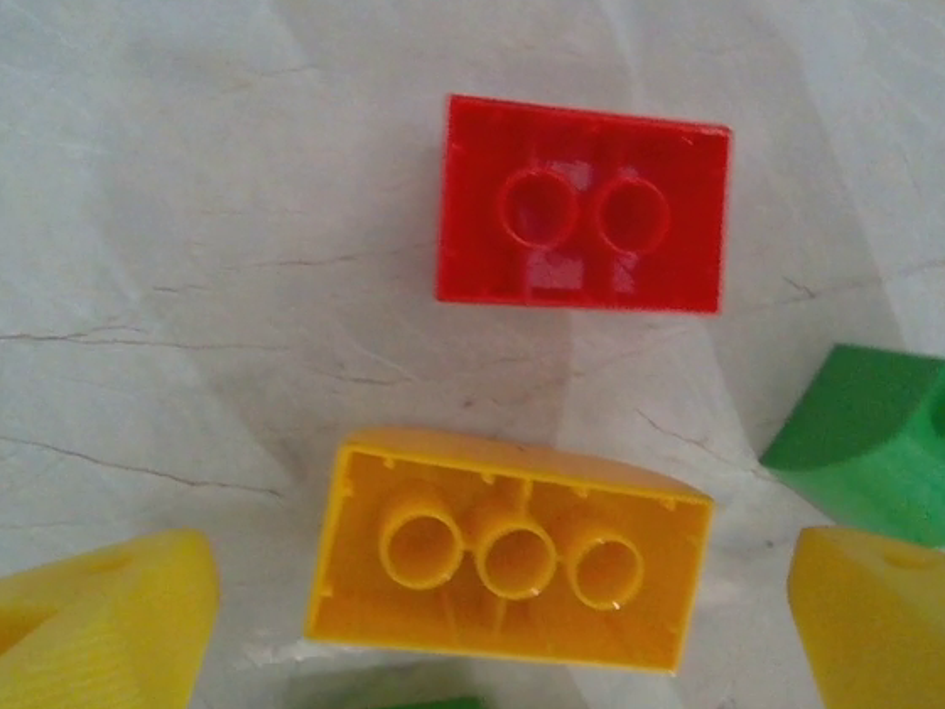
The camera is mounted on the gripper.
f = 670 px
**From the camera's view, is my hand to the left of the red lego located at column 583, row 210? Format: JSON**
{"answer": true}

**Relative to the red lego located at column 583, row 210, where is the green lego located at column 895, row 443 along the camera's left/right, up/down and forward/back axes? Answer in inches. Roughly is fine. Count right and up and forward as positive. Format: JSON**
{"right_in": 2, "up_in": -2, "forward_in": 0}

